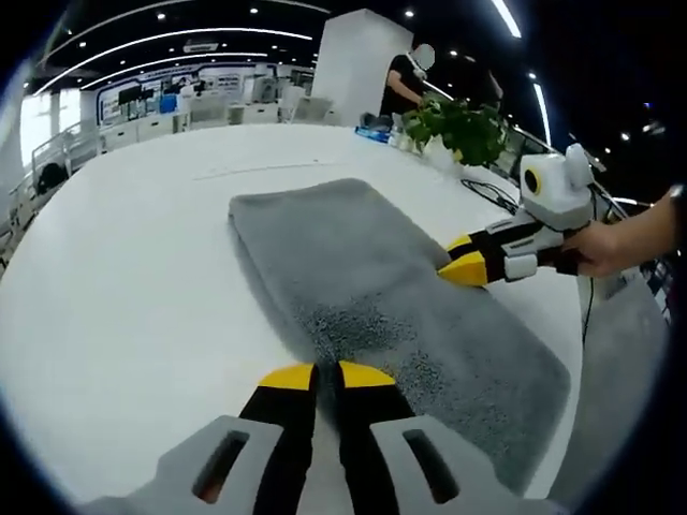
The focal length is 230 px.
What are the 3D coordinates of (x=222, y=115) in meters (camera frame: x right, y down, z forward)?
(-1.232, -1.584, 1.878)

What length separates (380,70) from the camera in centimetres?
226.6

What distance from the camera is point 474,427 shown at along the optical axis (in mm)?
85

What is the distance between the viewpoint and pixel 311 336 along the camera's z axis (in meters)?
0.124

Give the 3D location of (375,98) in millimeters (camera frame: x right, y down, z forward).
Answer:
(530, -2192, 2463)

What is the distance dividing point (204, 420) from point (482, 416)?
159 mm

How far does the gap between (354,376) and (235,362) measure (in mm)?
74

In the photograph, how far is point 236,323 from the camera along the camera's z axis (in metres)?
0.138

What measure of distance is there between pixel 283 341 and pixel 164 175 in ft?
1.247

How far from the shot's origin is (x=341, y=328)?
0.426 feet

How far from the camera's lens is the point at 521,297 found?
0.218 metres

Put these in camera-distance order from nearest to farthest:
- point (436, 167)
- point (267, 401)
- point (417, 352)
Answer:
point (267, 401) → point (417, 352) → point (436, 167)

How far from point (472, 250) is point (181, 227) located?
0.309 metres

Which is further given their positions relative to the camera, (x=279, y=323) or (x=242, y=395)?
(x=279, y=323)

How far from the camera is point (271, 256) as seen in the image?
169mm

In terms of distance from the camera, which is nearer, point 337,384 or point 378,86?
point 337,384

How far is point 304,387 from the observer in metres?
0.084

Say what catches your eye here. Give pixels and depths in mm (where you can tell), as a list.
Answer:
- round white table [140, 279]
- leafy plant [462, 123]: 542 mm
- grey towel [365, 268]: 171 mm
- black cable [488, 191]
- person [406, 81]
